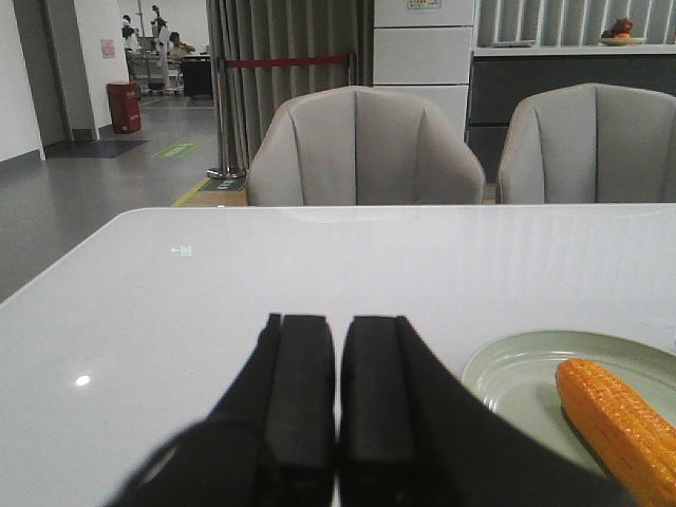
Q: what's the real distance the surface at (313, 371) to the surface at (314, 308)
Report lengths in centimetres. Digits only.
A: 46.2
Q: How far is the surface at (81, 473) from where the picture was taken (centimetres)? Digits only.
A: 34.5
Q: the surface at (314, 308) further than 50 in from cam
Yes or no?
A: no
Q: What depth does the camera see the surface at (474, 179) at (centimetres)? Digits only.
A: 104.4
